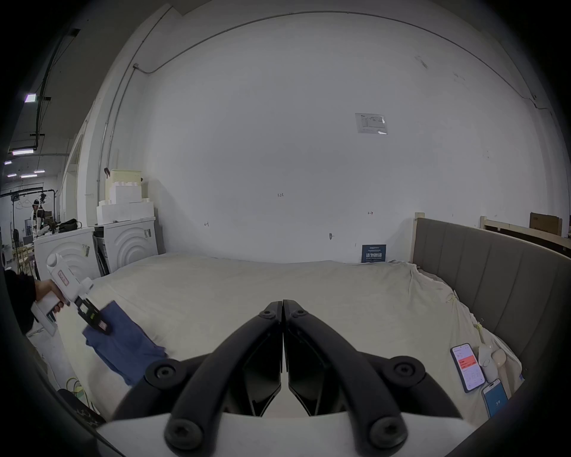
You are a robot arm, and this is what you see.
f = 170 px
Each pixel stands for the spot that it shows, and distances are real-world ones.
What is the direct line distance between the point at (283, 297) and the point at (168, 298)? approx. 525 mm
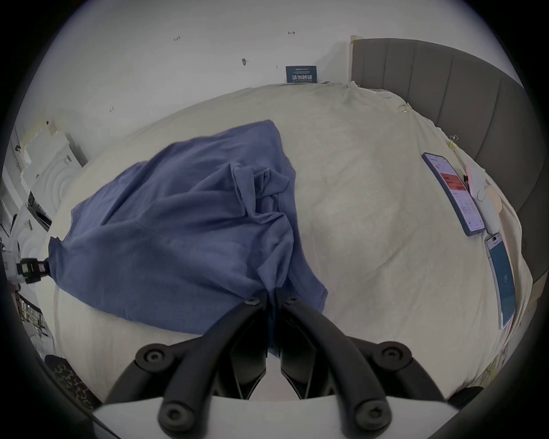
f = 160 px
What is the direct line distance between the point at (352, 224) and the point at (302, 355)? approx. 127 mm
